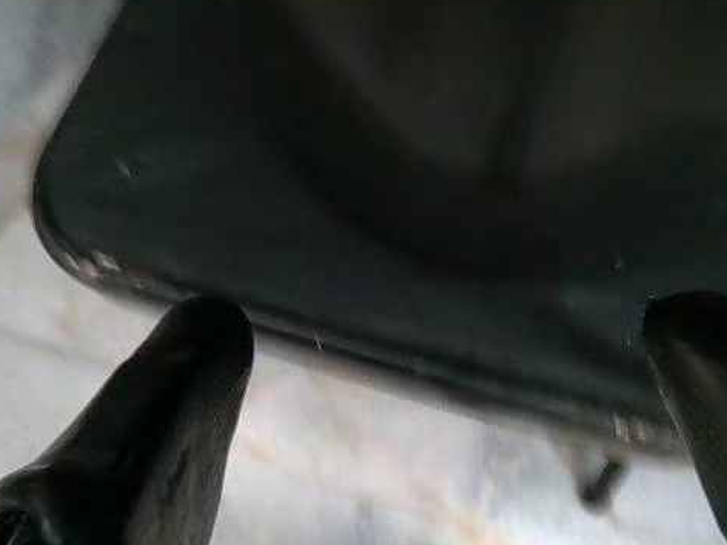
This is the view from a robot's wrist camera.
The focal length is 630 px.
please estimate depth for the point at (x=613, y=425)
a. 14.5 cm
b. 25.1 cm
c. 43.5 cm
b. 25.1 cm

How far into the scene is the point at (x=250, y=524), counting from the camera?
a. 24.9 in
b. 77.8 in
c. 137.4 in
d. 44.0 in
a. 24.9 in

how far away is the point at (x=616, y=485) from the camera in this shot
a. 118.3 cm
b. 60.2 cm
b. 60.2 cm

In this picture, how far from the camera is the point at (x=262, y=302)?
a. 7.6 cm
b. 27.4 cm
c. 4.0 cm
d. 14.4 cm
b. 27.4 cm

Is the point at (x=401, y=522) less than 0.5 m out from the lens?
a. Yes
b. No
b. No

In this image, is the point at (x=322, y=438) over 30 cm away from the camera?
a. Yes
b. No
a. Yes

